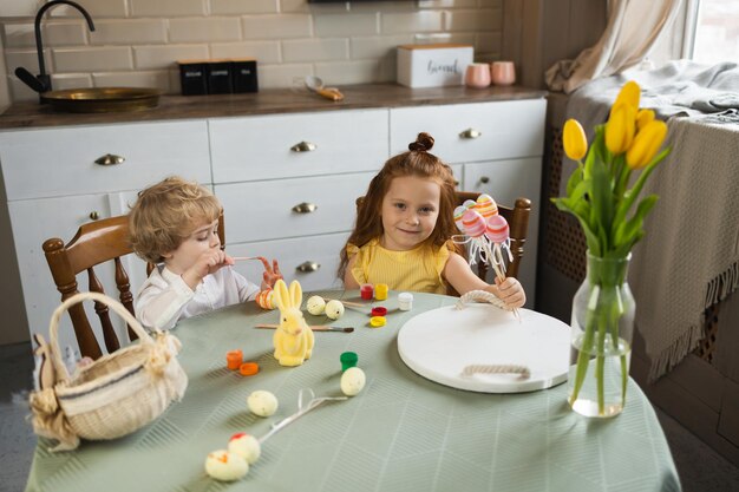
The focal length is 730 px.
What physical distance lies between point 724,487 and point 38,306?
2.17 meters

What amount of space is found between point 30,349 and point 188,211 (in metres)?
1.65

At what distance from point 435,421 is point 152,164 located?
63.9 inches

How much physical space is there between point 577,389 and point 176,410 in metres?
0.62

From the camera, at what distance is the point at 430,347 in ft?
4.21

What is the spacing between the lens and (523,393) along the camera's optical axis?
1171mm

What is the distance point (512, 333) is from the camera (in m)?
1.33

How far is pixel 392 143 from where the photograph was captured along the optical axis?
263 cm

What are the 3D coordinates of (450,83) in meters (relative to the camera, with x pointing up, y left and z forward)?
(0.67, -0.33, 3.00)

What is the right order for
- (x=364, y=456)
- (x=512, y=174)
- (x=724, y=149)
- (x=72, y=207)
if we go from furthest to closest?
(x=512, y=174)
(x=72, y=207)
(x=724, y=149)
(x=364, y=456)

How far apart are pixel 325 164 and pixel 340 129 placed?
135 millimetres

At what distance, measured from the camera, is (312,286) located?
2695 millimetres

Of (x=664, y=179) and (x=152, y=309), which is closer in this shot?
(x=152, y=309)

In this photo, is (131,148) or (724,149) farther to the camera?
(131,148)

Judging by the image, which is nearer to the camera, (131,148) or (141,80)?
(131,148)

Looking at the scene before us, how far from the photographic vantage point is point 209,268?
1591 millimetres

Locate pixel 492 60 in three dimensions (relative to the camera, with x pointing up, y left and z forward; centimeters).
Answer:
(82, -55, 323)

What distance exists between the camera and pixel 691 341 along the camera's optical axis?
217 centimetres

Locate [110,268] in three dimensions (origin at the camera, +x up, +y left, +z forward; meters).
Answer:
(-0.08, 0.87, 2.46)

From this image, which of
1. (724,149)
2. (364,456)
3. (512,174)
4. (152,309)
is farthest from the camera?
(512,174)

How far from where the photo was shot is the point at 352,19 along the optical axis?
302 cm

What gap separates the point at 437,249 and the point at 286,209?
92 centimetres

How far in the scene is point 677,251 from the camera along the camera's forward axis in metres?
2.16
